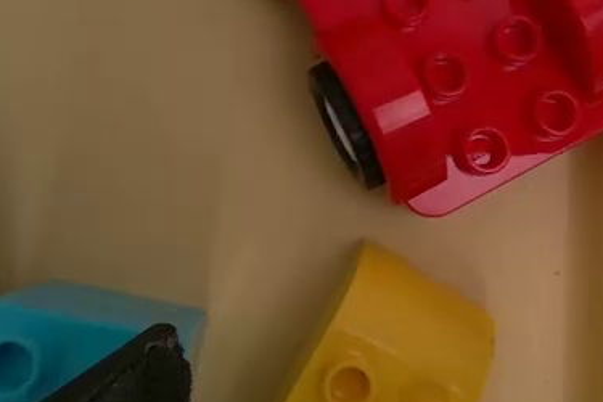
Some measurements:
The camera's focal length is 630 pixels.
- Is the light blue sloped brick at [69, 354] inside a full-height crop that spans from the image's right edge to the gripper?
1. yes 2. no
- 2
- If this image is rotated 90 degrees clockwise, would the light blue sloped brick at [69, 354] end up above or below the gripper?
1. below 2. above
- 2
